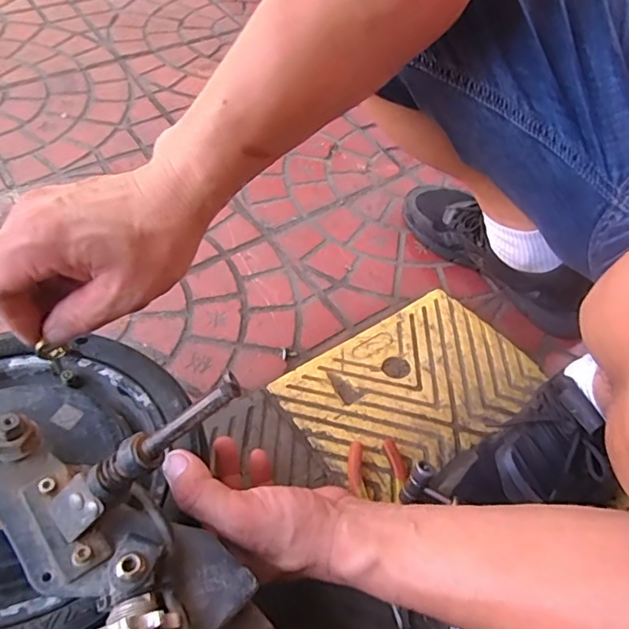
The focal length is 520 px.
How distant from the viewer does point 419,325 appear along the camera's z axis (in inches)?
23.22

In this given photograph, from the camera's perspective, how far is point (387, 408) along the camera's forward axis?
20.26 inches

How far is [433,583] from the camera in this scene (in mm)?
297

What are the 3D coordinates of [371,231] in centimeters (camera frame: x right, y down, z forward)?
(7.9, -11.4, 71.1)

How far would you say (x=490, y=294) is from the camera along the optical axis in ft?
2.10

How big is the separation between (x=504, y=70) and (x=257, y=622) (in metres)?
0.39

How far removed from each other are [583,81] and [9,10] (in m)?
1.10

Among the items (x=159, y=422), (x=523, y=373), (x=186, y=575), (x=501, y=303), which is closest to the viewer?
(x=186, y=575)

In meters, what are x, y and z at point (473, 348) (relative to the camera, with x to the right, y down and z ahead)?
(0.173, 0.037, 0.558)

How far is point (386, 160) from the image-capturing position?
794mm

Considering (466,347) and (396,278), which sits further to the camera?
(396,278)

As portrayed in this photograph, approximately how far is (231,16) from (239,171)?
35.68 inches

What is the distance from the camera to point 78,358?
1.309 feet

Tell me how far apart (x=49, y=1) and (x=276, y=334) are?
0.91 meters

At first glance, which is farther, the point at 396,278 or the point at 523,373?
the point at 396,278

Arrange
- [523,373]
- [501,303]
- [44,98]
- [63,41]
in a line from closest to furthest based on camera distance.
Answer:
1. [523,373]
2. [501,303]
3. [44,98]
4. [63,41]

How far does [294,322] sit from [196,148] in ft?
1.07

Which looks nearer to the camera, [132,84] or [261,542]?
[261,542]

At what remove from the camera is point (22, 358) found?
0.39 meters

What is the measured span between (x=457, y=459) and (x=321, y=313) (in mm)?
234

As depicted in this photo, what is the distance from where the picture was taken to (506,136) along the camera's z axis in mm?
387

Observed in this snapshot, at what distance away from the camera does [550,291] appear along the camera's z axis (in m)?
0.57

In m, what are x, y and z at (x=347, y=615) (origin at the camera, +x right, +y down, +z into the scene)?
(0.027, 0.237, 0.414)
